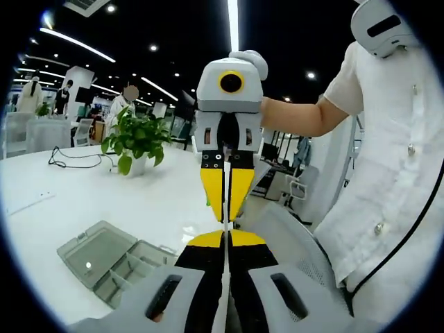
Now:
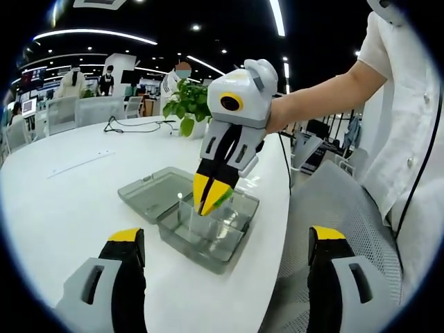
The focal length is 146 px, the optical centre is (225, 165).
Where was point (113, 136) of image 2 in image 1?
[56, 171]
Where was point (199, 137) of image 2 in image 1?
[139, 174]
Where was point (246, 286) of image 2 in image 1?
out of view
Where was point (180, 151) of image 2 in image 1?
[117, 194]
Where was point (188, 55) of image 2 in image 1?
[142, 76]
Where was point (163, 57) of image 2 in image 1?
[118, 76]
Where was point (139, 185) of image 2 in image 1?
[75, 244]
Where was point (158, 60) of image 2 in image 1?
[114, 79]
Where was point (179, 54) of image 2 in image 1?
[134, 75]
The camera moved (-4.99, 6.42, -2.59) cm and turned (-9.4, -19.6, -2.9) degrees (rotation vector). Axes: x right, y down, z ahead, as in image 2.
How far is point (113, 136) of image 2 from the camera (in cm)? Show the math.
In image 1: (56, 171)
Lens distortion: too large to triangulate
Depth by eye: about 54.7 cm
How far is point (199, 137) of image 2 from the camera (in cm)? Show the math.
In image 1: (139, 174)
Lens distortion: too large to triangulate
Depth by eye: about 74.6 cm
